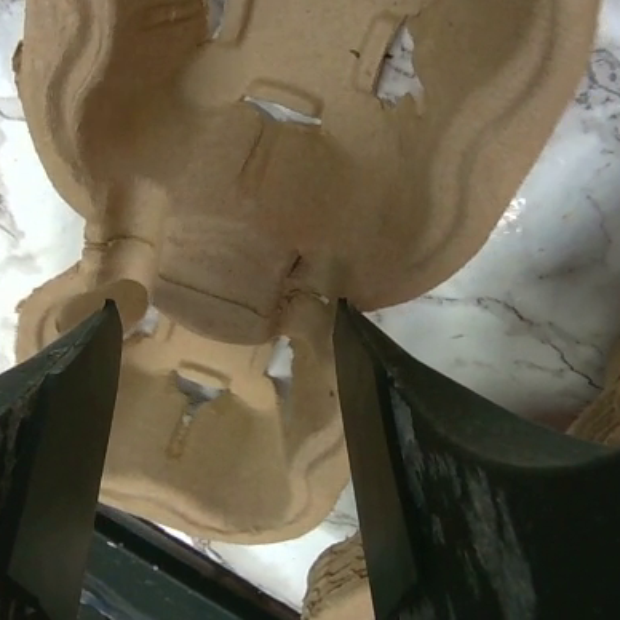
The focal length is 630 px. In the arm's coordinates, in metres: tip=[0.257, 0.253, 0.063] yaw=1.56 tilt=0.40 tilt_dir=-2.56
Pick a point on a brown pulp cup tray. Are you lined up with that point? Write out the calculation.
Brown pulp cup tray: at (227, 5)
Where the gripper would land: (226, 322)
Gap right in the picture ≈ -0.010 m
Gap up in the picture ≈ 0.063 m
Picture right, in the arm's axes = (cos(yaw), sin(yaw)) = (cos(1.56), sin(1.56)) = (0.011, 1.000)
Picture up, in the arm's axes = (-sin(yaw), cos(yaw)) = (-1.000, 0.011)
Move = gap right × picture right + gap up × picture up = -0.010 × (0.011, 1.000) + 0.063 × (-1.000, 0.011) = (-0.063, -0.009) m
Goal = tip + move = (0.257, 0.253) + (-0.063, -0.009) = (0.194, 0.244) m
Distance to move = √((-0.063)² + (-0.009)²) = 0.064 m
Lined up (within 0.02 m)? 0.064 ≥ 0.02, so no
